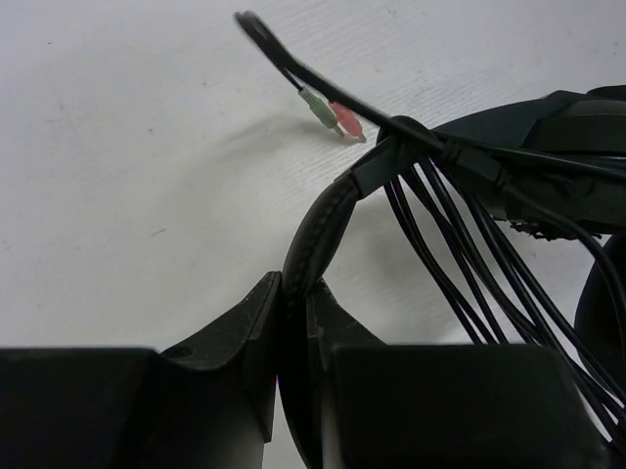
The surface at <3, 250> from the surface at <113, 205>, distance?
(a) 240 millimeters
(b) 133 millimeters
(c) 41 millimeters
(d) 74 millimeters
d
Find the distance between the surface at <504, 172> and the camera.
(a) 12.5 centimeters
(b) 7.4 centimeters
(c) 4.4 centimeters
a
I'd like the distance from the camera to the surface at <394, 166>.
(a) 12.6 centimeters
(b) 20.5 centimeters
a
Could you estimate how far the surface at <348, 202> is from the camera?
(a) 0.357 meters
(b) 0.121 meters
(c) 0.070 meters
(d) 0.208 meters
b
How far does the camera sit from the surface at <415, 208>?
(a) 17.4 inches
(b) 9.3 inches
b
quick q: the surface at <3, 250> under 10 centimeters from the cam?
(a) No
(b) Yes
a
